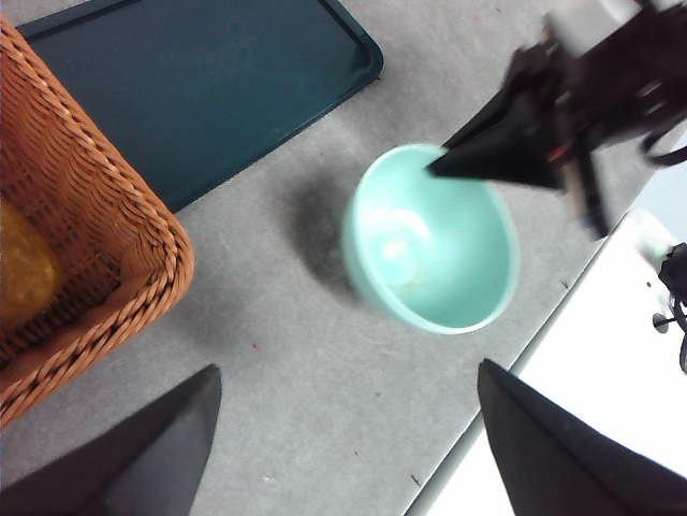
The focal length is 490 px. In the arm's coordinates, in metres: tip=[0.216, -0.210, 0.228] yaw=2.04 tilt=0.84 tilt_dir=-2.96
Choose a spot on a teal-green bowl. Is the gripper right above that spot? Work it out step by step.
Teal-green bowl: pixel (430, 242)
Spot straight below the gripper: (253, 441)
Offset right in the image ≈ 0.115 m
Offset up in the image ≈ 0.139 m
Image right, in the arm's axes = (cos(yaw), sin(yaw)) = (cos(2.04), sin(2.04)) = (-0.452, 0.892)
Image up, in the arm's axes = (-sin(yaw), cos(yaw)) = (-0.892, -0.452)
Move = offset right · image right + offset up · image up = 0.115 · (-0.452, 0.892) + 0.139 · (-0.892, -0.452) = (-0.176, 0.040) m
Goal = tip + move = (0.216, -0.210) + (-0.176, 0.040) = (0.040, -0.170) m
Distance to move = √((-0.176)² + 0.040²) = 0.180 m
Lined up (within 0.02 m)? 0.180 ≥ 0.02, so no
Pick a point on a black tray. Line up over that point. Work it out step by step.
Black tray: pixel (196, 86)
Spot straight below the gripper: (253, 441)
Offset right in the image ≈ -0.066 m
Offset up in the image ≈ 0.245 m
Image right, in the arm's axes = (cos(yaw), sin(yaw)) = (cos(2.04), sin(2.04)) = (-0.452, 0.892)
Image up, in the arm's axes = (-sin(yaw), cos(yaw)) = (-0.892, -0.452)
Move = offset right · image right + offset up · image up = -0.066 · (-0.452, 0.892) + 0.245 · (-0.892, -0.452) = (-0.189, -0.170) m
Goal = tip + move = (0.216, -0.210) + (-0.189, -0.170) = (0.027, -0.380) m
Distance to move = √((-0.189)² + (-0.170)²) = 0.254 m
Lined up before moving (within 0.02 m)? 0.254 ≥ 0.02, so no
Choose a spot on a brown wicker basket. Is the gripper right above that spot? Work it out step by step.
Brown wicker basket: pixel (122, 249)
Spot straight below the gripper: (253, 441)
Offset right in the image ≈ -0.089 m
Offset up in the image ≈ 0.100 m
Image right, in the arm's axes = (cos(yaw), sin(yaw)) = (cos(2.04), sin(2.04)) = (-0.452, 0.892)
Image up, in the arm's axes = (-sin(yaw), cos(yaw)) = (-0.892, -0.452)
Move = offset right · image right + offset up · image up = -0.089 · (-0.452, 0.892) + 0.100 · (-0.892, -0.452) = (-0.049, -0.125) m
Goal = tip + move = (0.216, -0.210) + (-0.049, -0.125) = (0.167, -0.335) m
Distance to move = √((-0.049)² + (-0.125)²) = 0.134 m
Lined up (within 0.02 m)? 0.134 ≥ 0.02, so no
